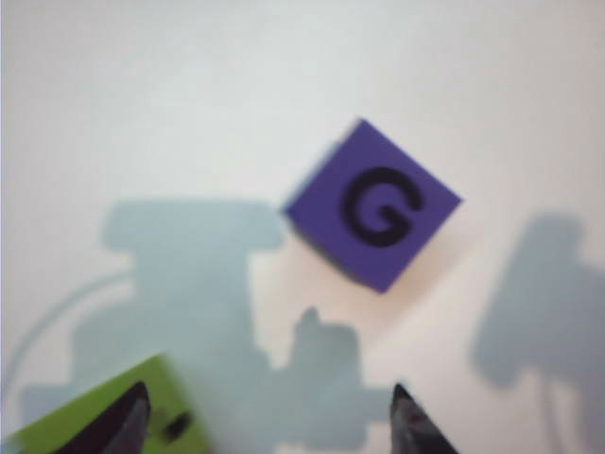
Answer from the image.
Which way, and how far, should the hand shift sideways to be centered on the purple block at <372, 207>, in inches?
1.2 in right
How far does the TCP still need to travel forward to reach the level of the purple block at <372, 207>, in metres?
0.073 m
